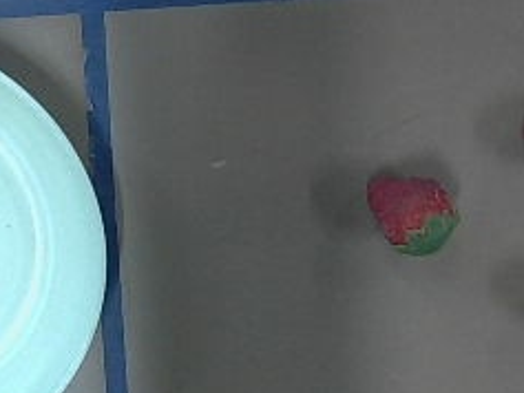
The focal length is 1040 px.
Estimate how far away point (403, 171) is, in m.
0.451
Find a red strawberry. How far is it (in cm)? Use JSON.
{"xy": [414, 210], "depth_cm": 42.7}
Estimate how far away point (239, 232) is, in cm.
45.7
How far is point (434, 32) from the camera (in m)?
0.436
